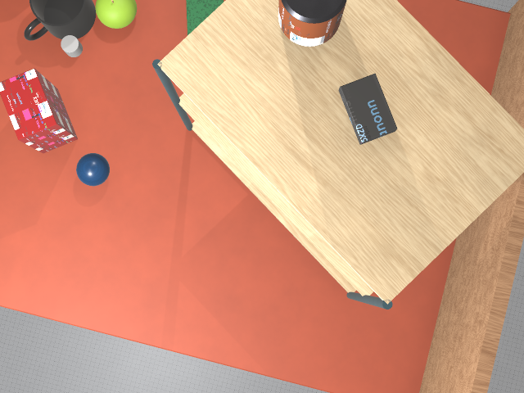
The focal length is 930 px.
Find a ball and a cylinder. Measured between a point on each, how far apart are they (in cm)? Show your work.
Ball: pixel (92, 169), depth ≈ 150.9 cm
Cylinder: pixel (71, 46), depth ≈ 154.5 cm
Gap across the image ≈ 21.1 cm
Depth gap = 154.5 - 150.9 = 3.6 cm
Total distance = √(gap across the image² + depth gap²) = √(21.1² + 3.6²) = 21.4 cm
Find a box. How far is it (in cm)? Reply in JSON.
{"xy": [37, 111], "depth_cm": 141.0}
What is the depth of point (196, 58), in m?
1.096
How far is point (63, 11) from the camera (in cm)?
158.2
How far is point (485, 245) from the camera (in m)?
1.329
